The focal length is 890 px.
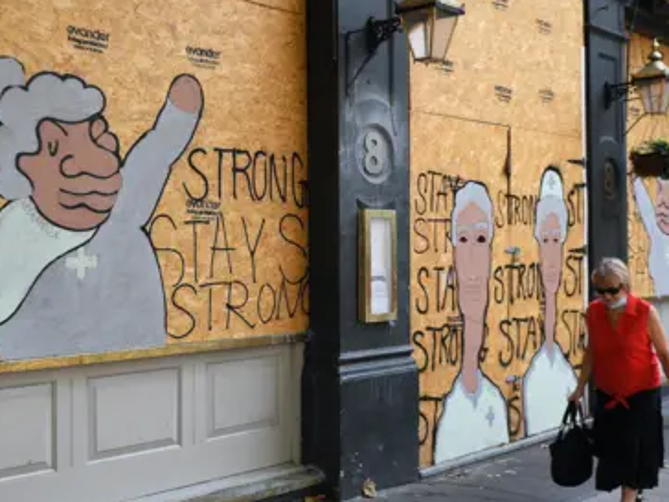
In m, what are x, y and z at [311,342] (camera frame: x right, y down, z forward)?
(-0.16, 0.64, 6.24)

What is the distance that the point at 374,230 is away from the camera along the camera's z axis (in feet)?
20.9

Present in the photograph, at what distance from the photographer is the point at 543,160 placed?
333 inches

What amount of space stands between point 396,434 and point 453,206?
76.5 inches

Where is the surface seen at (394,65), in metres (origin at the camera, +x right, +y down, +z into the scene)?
(0.44, -1.37, 6.57)

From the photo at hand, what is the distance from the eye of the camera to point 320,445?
20.3ft

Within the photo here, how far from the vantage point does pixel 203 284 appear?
219 inches

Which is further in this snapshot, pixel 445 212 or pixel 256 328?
pixel 445 212

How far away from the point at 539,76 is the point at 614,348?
3554 mm

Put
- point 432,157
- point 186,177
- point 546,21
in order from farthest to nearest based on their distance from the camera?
point 546,21
point 432,157
point 186,177

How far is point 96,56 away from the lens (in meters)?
5.01

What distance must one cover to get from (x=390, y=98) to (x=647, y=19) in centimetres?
519

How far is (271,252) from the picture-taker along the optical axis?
6.01 m

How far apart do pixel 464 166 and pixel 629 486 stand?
114 inches

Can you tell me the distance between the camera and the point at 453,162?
7.31 metres

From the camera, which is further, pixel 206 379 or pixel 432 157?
pixel 432 157

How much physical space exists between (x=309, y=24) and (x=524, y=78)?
269cm

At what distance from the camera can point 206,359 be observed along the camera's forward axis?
5694mm

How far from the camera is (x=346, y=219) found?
617cm

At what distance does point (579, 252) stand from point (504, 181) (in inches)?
60.1

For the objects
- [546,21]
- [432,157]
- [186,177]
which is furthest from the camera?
[546,21]

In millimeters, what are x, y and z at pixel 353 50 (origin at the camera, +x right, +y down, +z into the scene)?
(135, -1407, 6225)
